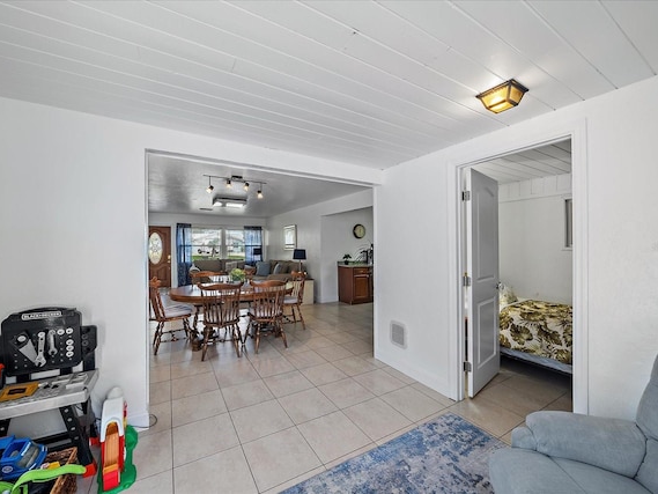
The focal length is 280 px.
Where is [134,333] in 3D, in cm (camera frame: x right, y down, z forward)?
(-142, 64, 206)

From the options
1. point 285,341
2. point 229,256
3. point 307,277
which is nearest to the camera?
point 285,341

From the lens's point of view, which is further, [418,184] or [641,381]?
[418,184]

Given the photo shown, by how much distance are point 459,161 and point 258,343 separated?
3.17 meters

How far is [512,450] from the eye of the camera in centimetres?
131

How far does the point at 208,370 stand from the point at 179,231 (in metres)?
6.58

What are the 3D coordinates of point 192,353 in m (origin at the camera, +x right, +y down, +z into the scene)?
(-1.78, 1.39, 3.67)

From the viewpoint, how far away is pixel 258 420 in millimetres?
2227

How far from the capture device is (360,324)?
195 inches

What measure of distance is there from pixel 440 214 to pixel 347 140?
1.09 meters

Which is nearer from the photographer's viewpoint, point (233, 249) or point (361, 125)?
point (361, 125)

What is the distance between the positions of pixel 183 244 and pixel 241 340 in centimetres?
585

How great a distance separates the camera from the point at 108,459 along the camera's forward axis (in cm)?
160

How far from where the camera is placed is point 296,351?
146 inches

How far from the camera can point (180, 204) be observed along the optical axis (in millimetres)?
6847

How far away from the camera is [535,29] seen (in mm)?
1178

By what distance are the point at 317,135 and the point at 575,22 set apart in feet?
5.22

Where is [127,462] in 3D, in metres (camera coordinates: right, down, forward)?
(-1.26, 1.34, 1.75)

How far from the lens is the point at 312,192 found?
5455 mm

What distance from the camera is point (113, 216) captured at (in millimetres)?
2003

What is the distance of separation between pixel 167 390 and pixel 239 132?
2460mm

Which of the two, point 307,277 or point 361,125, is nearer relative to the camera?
point 361,125

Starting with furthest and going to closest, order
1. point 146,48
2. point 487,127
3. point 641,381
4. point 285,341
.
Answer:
point 285,341, point 487,127, point 641,381, point 146,48
